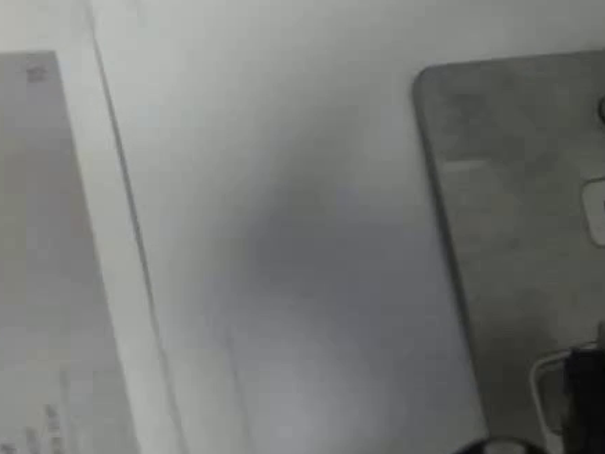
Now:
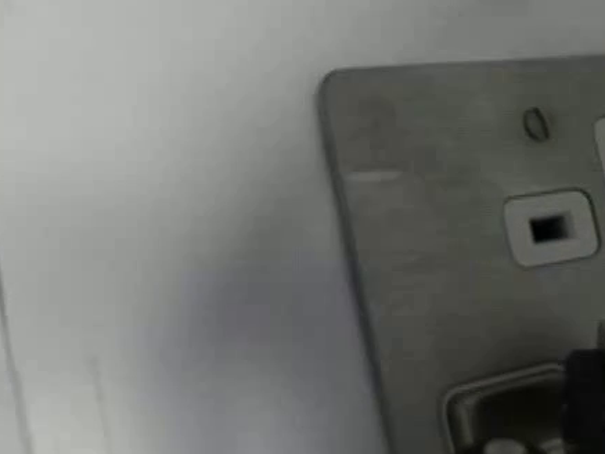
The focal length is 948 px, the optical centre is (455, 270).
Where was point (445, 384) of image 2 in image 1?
[532, 355]
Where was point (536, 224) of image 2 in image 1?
out of view
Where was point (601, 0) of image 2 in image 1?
out of view
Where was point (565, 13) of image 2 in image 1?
out of view
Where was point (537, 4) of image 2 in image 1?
out of view
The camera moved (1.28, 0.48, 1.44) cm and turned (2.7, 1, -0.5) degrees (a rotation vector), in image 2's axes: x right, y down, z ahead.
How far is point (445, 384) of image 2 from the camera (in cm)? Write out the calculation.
Match in image 1: (532, 355)
Lens distortion: small
Without the rotation = (532, 355) rotated by (-2.7, -1, 0.5) degrees = (515, 401)
Parallax in x = 515 - 445 = 70 px
Pixels from centre = 515 - 455 = 60 px
Depth = (focal length * move right - pixels from centre * move ahead) / parallax = (948 * 1.28 - 60 * 1.44) / 70 = (1213.44 - 86.4) / 70 = 1127.04 / 70 = 16.1 cm
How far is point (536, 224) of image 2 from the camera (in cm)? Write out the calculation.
Match in image 1: out of view, so can't triangulate
Estimated depth ~ 17.6 cm
